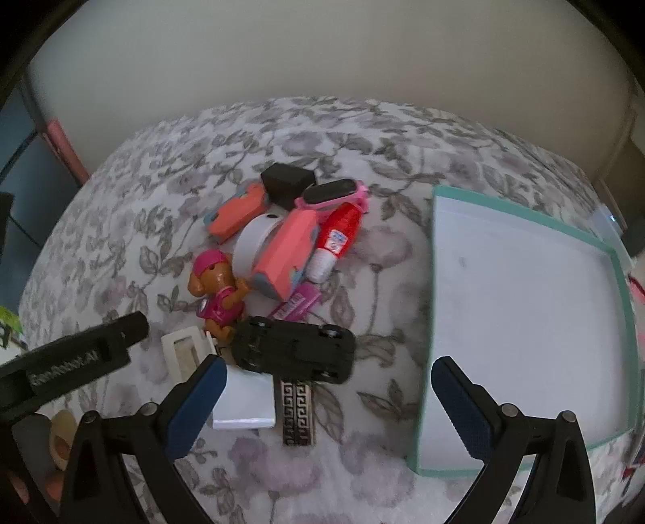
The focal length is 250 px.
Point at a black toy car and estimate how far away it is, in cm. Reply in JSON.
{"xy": [281, 348], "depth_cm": 13.8}
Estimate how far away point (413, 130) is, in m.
0.30
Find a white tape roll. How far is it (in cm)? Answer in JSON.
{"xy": [254, 235], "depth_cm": 17.1}
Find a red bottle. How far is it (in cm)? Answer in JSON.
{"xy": [339, 231], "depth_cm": 19.5}
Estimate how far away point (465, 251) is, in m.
0.20
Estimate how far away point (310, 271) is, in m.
0.19
